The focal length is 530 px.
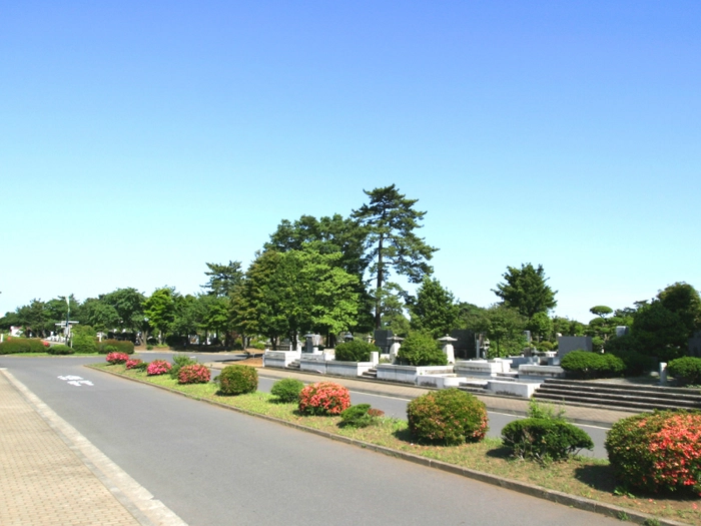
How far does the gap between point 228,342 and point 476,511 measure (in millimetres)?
64198

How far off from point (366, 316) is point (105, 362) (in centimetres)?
2171

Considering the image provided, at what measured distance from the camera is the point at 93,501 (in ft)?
24.5

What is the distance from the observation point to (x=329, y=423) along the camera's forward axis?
42.8 feet

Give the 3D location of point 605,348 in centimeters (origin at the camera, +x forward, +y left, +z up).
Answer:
(2648, -1283, -429)

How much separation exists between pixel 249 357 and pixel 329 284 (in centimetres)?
1482

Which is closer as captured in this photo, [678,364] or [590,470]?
[590,470]

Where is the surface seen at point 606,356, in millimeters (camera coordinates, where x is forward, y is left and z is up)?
(20078, -9767, -3555)

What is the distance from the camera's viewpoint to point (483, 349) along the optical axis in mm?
36844

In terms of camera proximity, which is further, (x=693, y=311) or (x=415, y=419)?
(x=693, y=311)

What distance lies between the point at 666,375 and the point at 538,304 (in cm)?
4683

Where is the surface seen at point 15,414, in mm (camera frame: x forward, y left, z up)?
(16188, 10309, -4654)

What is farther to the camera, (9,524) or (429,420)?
(429,420)

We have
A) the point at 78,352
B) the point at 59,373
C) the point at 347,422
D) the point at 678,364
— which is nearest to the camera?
the point at 347,422

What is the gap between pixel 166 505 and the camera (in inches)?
289

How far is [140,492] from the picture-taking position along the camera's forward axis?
26.0 ft

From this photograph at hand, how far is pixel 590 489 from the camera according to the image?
284 inches

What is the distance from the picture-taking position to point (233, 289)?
199 feet

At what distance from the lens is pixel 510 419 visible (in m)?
14.8

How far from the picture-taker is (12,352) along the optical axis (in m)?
55.5

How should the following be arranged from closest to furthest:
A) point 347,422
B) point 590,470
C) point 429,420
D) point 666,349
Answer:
point 590,470 < point 429,420 < point 347,422 < point 666,349

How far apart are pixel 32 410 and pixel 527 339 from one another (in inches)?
1406

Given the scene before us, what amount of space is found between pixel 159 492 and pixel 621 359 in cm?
1819
